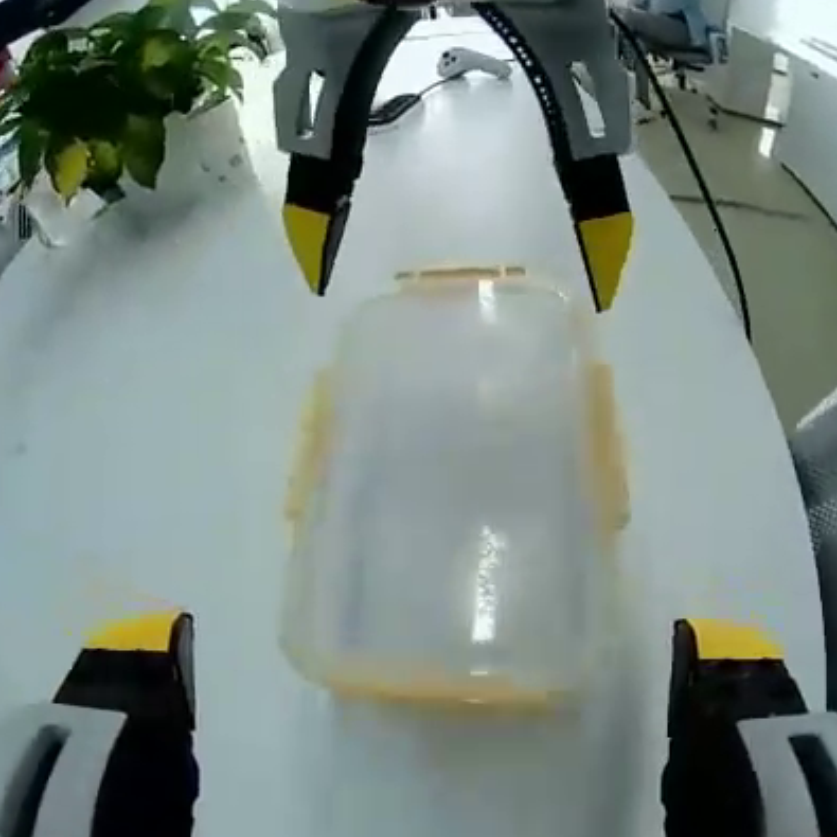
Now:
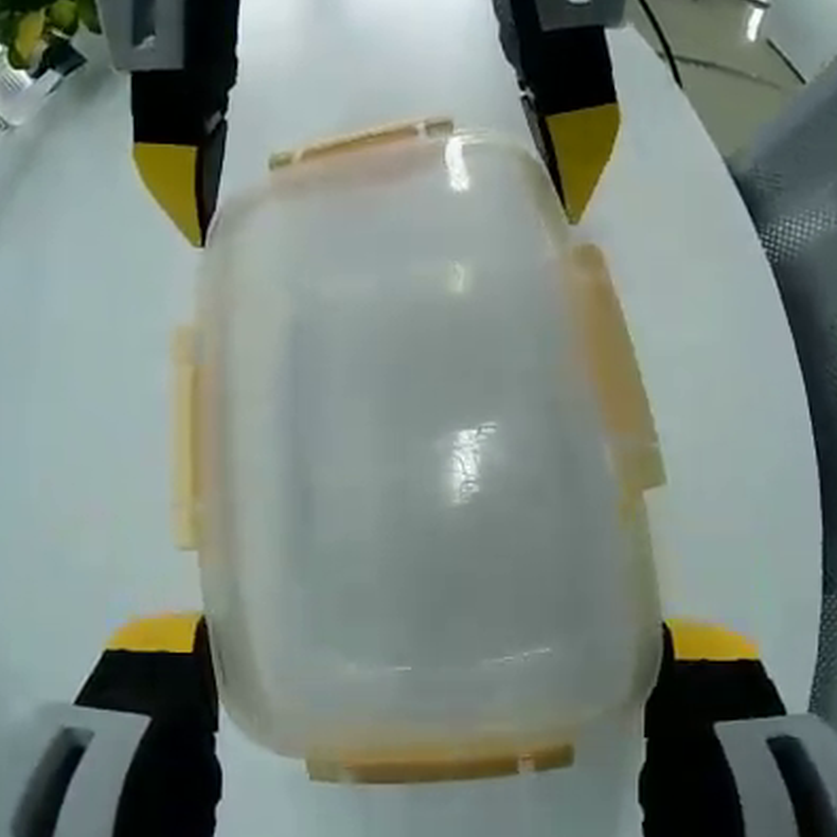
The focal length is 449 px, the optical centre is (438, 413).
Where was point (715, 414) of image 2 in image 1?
hidden
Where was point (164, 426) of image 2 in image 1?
[238, 727]
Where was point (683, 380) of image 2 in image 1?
hidden
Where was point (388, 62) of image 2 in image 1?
[457, 316]
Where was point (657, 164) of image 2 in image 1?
[731, 472]
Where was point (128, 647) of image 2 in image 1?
on the gripper
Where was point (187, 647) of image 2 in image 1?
on the gripper
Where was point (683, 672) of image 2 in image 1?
on the gripper
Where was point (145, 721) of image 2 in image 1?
on the gripper
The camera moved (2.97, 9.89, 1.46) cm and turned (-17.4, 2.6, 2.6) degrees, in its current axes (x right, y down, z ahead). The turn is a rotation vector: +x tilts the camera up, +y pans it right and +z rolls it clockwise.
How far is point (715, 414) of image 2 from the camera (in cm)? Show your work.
In image 1: hidden, so can't triangulate
Depth by eye ≈ 16.4 cm
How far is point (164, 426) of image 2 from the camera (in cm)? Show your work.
In image 1: (238, 727)
Lens distortion: too large to triangulate
Depth by eye ≈ 18.8 cm
